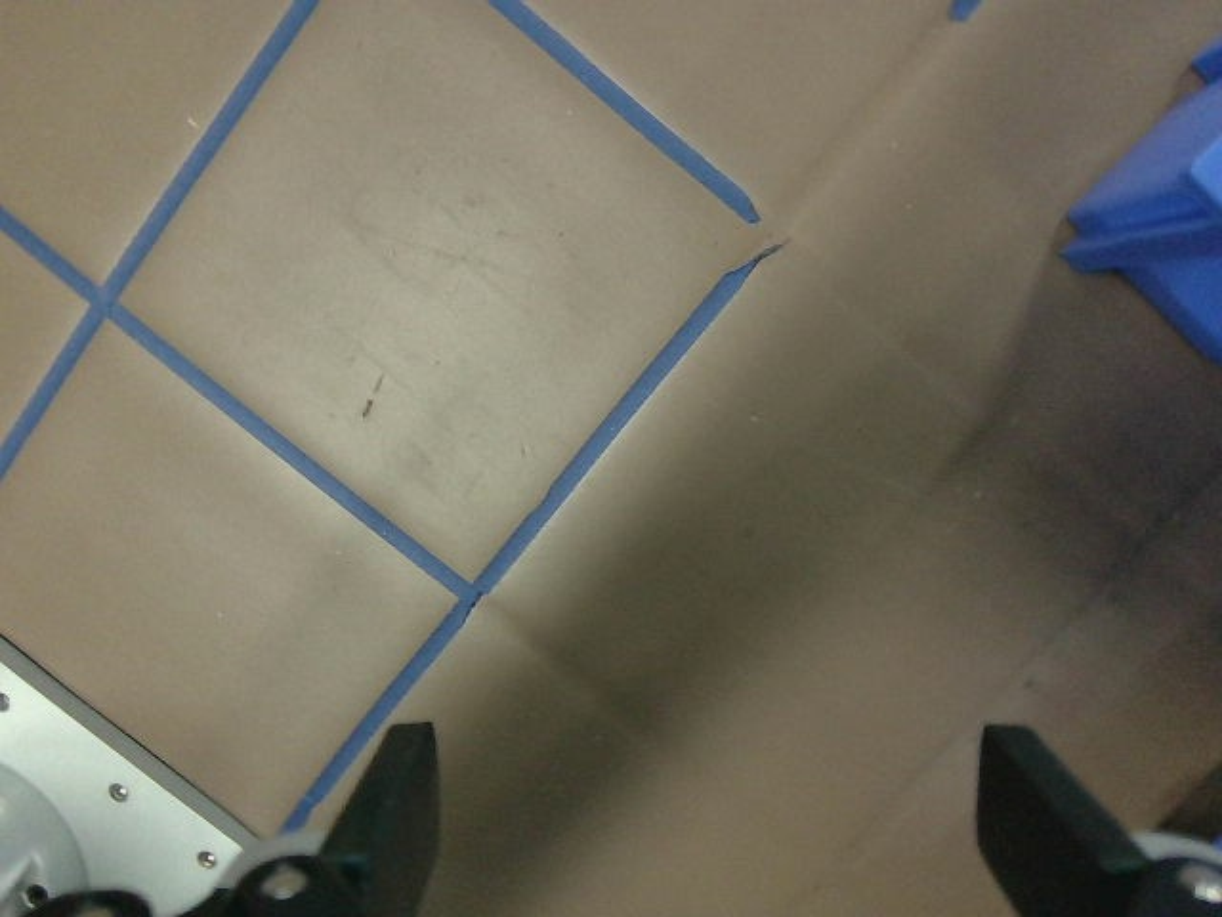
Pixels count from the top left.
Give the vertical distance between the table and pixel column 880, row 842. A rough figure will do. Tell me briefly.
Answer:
Its height is 0.00 m.
